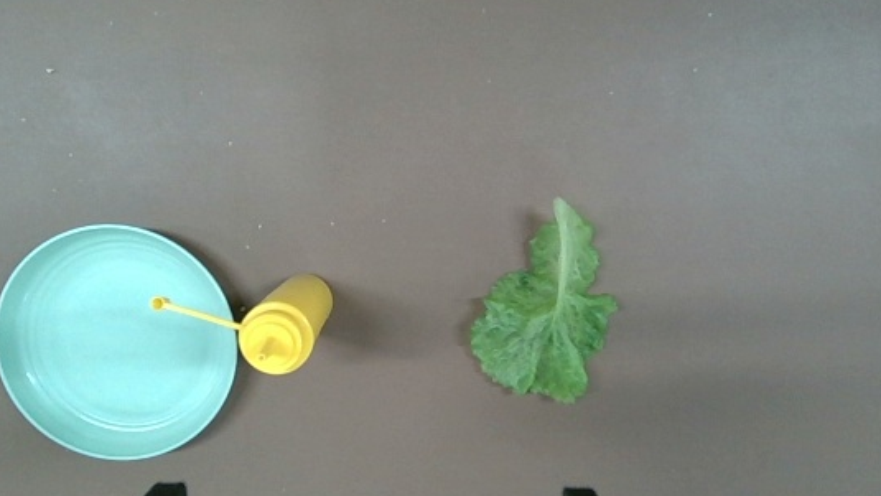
> Which way, left or right in the camera's view, would the green lettuce leaf move if kicked on the side turned toward the yellow squeeze bottle @ (284, 325)?
right
> After a left-right flip of the image, is the yellow squeeze bottle @ (284, 325) to the left or right of the green lettuce leaf?
right
> Of the two sideways gaps around the pale green plate @ (114, 341), is the gap to the left border the larger one?
no
